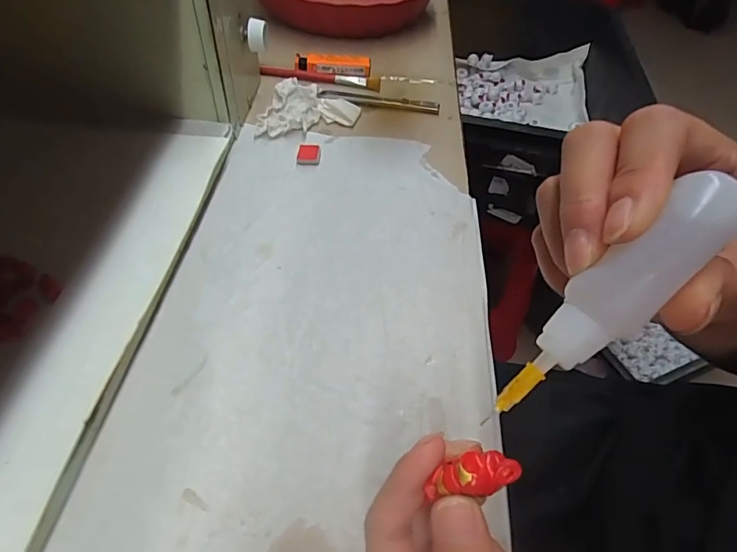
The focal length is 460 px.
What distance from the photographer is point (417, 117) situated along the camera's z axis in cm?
46.0

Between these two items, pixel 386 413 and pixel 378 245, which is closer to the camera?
pixel 386 413

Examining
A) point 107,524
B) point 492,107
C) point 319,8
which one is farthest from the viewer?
point 492,107

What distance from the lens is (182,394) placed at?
0.25 metres

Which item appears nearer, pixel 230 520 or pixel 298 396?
pixel 230 520

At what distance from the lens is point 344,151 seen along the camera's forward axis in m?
0.41

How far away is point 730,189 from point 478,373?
0.17 m

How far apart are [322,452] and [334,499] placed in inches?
0.93

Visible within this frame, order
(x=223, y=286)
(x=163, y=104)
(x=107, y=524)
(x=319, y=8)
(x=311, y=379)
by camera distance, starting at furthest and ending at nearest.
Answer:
(x=319, y=8) > (x=163, y=104) > (x=223, y=286) > (x=311, y=379) > (x=107, y=524)

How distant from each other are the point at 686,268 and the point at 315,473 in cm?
18.9

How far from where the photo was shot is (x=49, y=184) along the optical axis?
0.36 metres

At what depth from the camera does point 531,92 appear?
3.210 ft

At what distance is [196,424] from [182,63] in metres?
0.28

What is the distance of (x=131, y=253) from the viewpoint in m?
0.31

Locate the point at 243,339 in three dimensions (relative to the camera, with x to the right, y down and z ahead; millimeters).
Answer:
(-76, 39, 278)

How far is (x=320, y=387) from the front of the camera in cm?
26.2

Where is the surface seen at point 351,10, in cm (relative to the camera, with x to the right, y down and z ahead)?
(-2.0, -30.0, 51.5)

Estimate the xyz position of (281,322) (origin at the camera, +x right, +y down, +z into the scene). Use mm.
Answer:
(-55, 29, 287)

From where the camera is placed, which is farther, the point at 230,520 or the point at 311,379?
the point at 311,379

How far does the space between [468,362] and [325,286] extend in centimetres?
10.6

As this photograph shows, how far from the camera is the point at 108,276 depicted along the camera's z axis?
290 mm

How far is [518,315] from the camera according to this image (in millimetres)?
1030

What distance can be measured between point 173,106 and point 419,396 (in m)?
0.31
